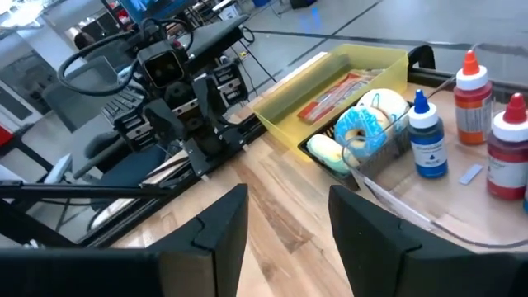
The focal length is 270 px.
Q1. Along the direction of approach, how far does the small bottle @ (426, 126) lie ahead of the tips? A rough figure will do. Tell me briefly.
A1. Looks like 19 cm.

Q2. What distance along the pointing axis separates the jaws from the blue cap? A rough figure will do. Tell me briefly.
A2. 19 cm.

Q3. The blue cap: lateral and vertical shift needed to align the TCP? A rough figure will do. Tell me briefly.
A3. 15 cm right and 1 cm up.

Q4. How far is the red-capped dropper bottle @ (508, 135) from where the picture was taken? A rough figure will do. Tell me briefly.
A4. About 24 cm.

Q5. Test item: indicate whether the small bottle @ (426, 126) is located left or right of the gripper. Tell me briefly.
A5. Right, no doubt.

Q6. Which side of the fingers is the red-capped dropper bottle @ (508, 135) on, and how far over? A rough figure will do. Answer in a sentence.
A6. My estimate is 20 cm right.

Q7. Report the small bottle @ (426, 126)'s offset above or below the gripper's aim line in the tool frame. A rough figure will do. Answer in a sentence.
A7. It's 2 cm down.

